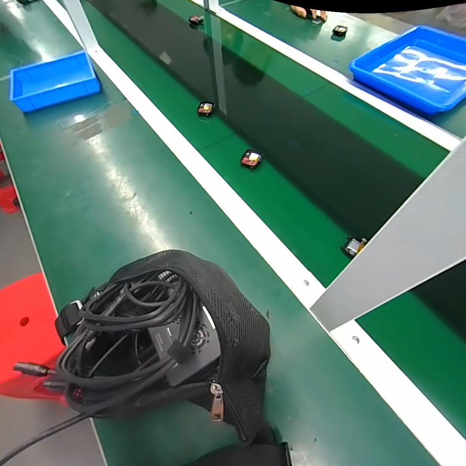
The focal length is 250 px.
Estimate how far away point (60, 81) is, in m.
0.634
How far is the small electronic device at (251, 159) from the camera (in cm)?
50.5
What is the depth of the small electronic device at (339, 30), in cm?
76.0
